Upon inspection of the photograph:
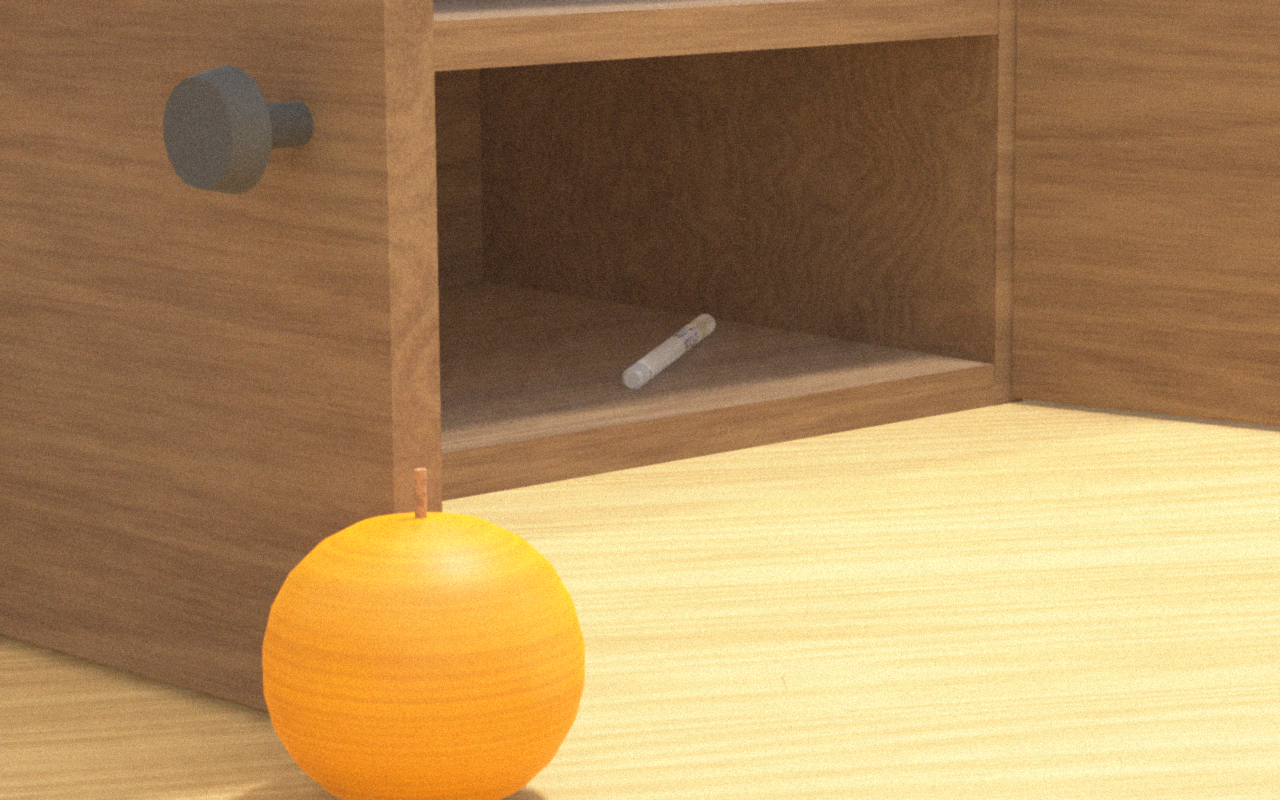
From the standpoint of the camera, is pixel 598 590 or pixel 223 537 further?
pixel 598 590

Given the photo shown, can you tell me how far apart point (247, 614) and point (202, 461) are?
0.037 meters

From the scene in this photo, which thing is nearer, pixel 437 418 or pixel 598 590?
pixel 437 418

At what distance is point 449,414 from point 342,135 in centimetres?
35.8

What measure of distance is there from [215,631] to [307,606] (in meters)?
0.106

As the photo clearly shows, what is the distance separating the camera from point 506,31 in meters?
0.975

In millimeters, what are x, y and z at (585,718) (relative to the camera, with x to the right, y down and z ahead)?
(-13, 74, 740)

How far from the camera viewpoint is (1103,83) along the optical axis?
1.103m

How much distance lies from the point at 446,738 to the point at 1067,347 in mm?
530

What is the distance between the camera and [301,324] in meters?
0.711

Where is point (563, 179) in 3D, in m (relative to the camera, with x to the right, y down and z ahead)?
(-0.031, -0.090, 1.308)

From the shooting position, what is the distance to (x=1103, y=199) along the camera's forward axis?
1.109 meters

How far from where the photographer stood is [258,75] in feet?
2.330

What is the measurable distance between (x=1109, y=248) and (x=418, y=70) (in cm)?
47.3

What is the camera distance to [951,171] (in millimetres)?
1140

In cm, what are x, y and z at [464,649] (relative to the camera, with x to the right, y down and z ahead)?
(-3.5, 5.0, 63.7)

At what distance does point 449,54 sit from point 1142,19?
0.864 feet

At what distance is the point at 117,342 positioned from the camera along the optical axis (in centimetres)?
76.0

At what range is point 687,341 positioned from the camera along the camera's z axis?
1.158 metres

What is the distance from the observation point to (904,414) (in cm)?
110.9

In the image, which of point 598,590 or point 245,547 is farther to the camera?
point 598,590
